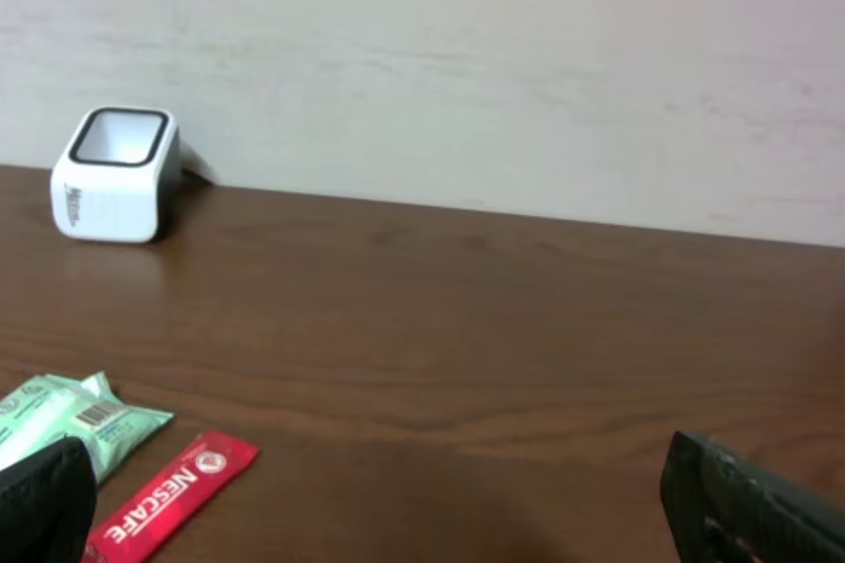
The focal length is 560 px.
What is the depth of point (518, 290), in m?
0.477
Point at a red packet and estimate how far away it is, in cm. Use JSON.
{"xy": [122, 543], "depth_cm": 24.5}
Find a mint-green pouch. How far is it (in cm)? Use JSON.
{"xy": [59, 406], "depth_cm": 29.1}
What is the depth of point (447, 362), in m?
0.387
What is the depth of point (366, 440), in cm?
32.2
